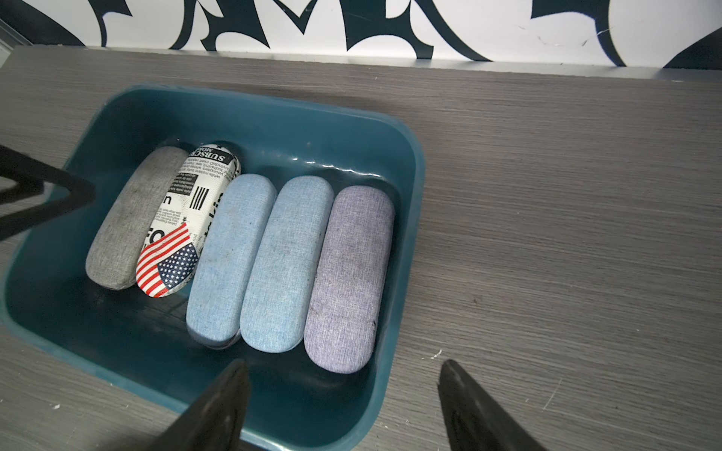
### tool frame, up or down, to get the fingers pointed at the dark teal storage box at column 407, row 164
Up

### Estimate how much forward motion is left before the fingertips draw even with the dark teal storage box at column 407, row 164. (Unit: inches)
Around 6.3 inches

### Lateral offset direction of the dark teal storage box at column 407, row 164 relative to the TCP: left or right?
Right

